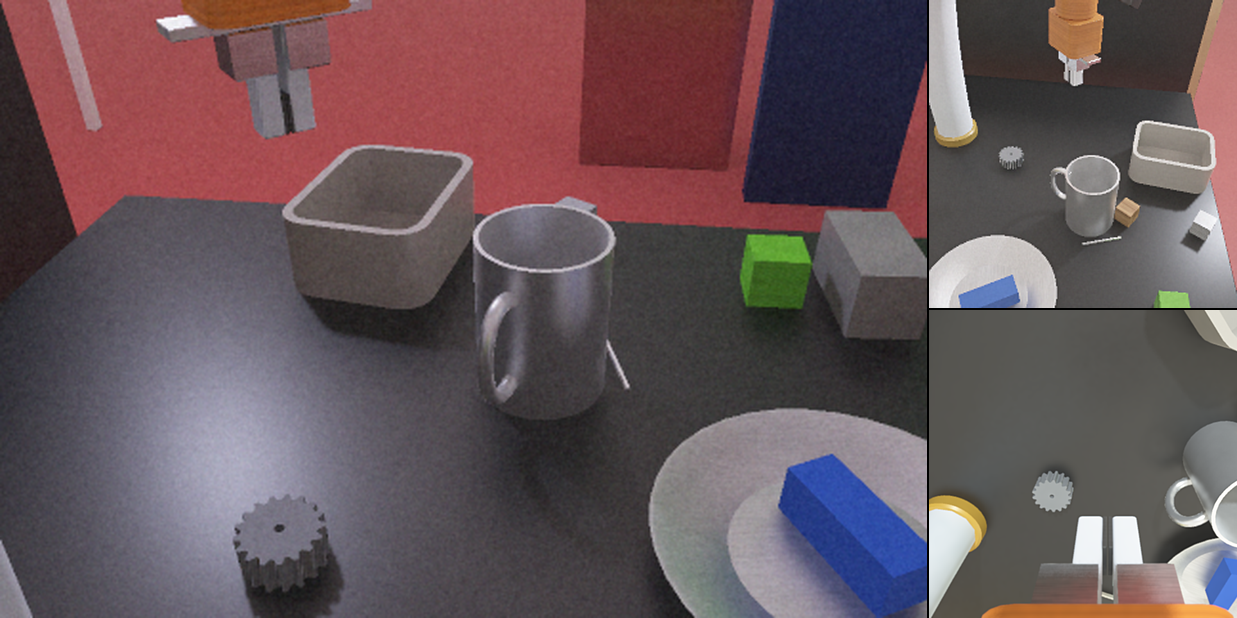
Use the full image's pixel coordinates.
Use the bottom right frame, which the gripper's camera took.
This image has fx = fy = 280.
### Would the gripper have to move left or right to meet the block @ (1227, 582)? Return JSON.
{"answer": "right"}

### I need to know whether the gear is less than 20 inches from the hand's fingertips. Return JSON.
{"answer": true}

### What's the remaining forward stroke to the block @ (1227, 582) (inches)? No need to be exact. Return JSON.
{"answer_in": 6}

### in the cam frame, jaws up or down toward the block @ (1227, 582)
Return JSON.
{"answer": "down"}

